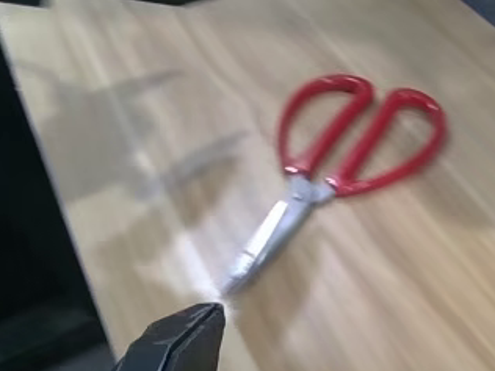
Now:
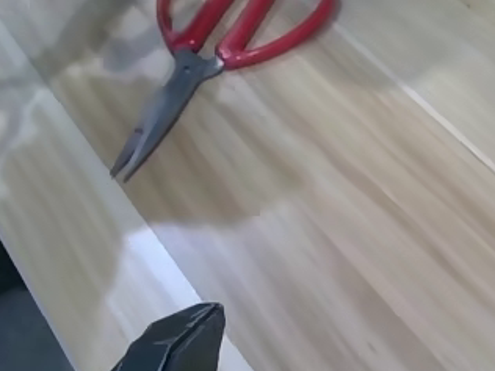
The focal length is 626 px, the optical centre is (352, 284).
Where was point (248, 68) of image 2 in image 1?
[356, 198]
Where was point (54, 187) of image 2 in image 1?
[166, 301]
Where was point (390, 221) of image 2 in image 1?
[483, 370]
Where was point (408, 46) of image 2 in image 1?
out of view
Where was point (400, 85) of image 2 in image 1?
out of view
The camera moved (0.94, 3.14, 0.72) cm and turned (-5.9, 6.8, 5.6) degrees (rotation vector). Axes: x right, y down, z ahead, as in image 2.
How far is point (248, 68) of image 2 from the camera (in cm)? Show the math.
In image 1: (356, 198)
Lens distortion: small
Without the rotation = (356, 198) rotated by (5.9, -6.8, -5.6) degrees = (269, 134)
Parallax in y = 134 − 68 = 66 px
Pixels from centre = 134 − 284 = -150 px
Depth = (focal length × move down − pixels from centre × move ahead) / parallax = (626 × 3.14 − (-150) × 0.72) / 66 = (1965.64 − (-108)) / 66 = 2073.64 / 66 = 31.4 cm
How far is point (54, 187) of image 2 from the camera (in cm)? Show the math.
In image 1: (166, 301)
Lens distortion: small
Without the rotation = (166, 301) rotated by (5.9, -6.8, -5.6) degrees = (81, 258)
Parallax in y = 258 − 187 = 71 px
Pixels from centre = 258 − 284 = -26 px
Depth = (focal length × move down − pixels from centre × move ahead) / parallax = (626 × 3.14 − (-26) × 0.72) / 71 = (1965.64 − (-18.72)) / 71 = 1984.36 / 71 = 27.9 cm
